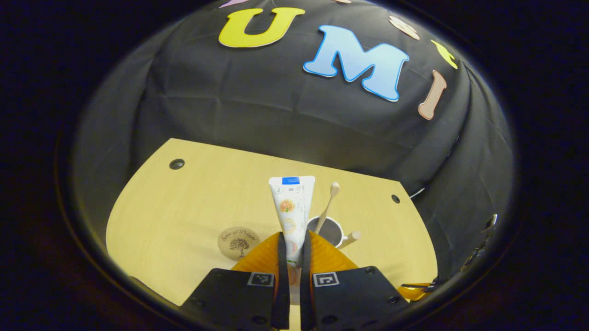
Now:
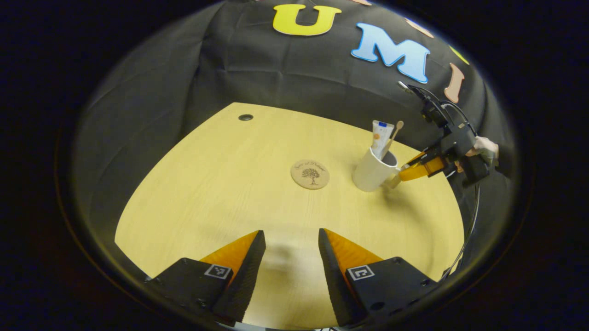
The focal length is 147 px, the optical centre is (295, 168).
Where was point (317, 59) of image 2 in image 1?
[259, 81]
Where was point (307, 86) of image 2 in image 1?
[246, 116]
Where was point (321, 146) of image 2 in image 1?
[254, 204]
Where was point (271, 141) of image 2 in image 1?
[198, 201]
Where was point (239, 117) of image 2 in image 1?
[170, 164]
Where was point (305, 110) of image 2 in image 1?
[246, 145]
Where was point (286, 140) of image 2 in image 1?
[215, 199]
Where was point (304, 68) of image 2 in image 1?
[244, 93]
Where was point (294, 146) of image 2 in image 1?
[223, 207]
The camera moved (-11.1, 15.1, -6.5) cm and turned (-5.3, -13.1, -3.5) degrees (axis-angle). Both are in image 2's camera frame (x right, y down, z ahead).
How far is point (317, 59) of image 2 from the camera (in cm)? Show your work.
Match in image 1: (259, 81)
Lens distortion: too large to triangulate
Depth by eye ≈ 48.7 cm
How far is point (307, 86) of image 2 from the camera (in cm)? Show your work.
Match in image 1: (246, 116)
Lens distortion: too large to triangulate
Depth by eye ≈ 59.5 cm
